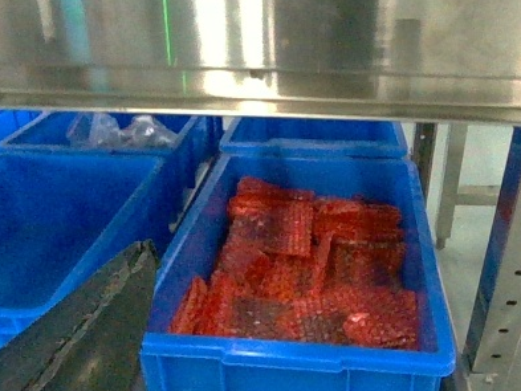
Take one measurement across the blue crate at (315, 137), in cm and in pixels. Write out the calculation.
Real span ~ 34.5 cm
Opposite edges: (224, 136), (405, 139)
Apparent span = sqrt((405 - 224)**2 + (139 - 136)**2) = 181 px
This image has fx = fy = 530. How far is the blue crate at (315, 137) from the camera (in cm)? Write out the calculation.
Distance = focal length * real span / apparent span = 530 * 34.5 / 181 = 101.0 cm
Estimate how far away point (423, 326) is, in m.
0.639
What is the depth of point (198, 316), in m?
0.670
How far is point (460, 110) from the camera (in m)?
0.329
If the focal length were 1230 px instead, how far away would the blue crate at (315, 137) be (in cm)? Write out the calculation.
Distance = focal length * real span / apparent span = 1230 * 34.5 / 181 = 234.4 cm
